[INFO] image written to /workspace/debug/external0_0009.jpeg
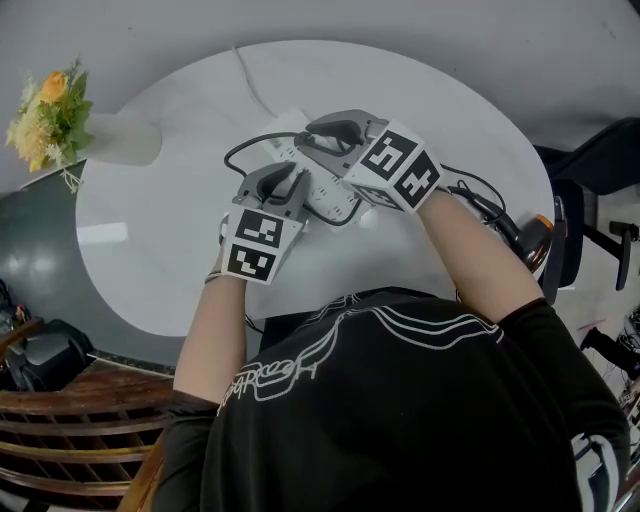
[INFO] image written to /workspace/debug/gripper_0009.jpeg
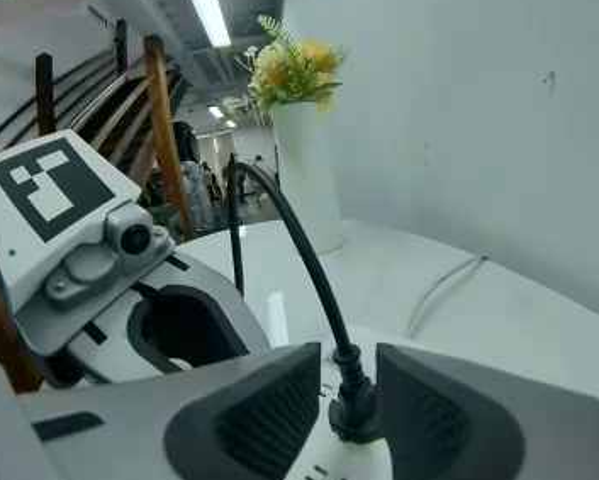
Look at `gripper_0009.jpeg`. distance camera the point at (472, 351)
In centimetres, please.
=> The camera is 16.7 cm from the point at (472, 351).
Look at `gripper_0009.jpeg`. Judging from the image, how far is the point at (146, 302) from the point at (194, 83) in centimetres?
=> I get 435.8 cm.
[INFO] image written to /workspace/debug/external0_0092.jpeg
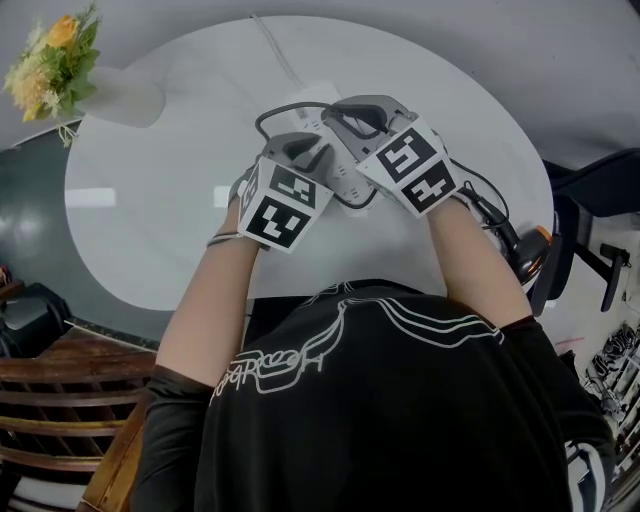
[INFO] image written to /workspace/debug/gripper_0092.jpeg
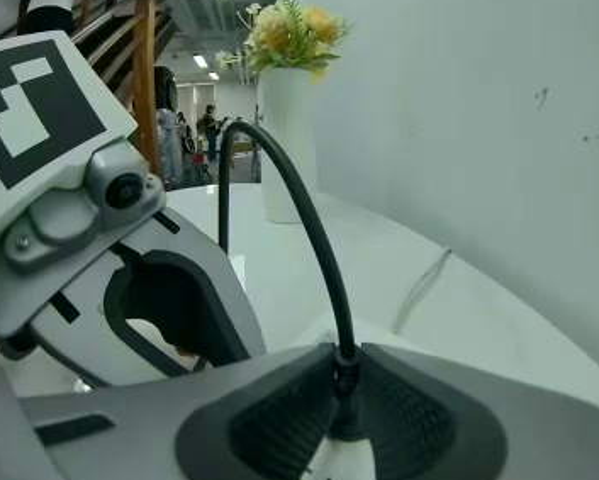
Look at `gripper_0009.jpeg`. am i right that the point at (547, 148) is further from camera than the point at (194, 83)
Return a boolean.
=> false
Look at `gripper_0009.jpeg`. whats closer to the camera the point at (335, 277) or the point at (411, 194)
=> Should be the point at (335, 277).
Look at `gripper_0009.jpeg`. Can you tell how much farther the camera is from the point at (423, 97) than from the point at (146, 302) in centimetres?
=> Close to 22.1 cm.
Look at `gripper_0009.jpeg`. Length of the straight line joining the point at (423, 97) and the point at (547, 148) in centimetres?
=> Best guess: 24.6 cm.
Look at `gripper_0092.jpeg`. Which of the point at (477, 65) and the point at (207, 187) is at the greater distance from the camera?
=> It's the point at (207, 187).
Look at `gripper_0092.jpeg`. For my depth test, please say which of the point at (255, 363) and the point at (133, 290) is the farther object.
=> That would be the point at (133, 290).
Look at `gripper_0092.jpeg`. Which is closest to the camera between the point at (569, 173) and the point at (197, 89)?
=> Going with the point at (569, 173).
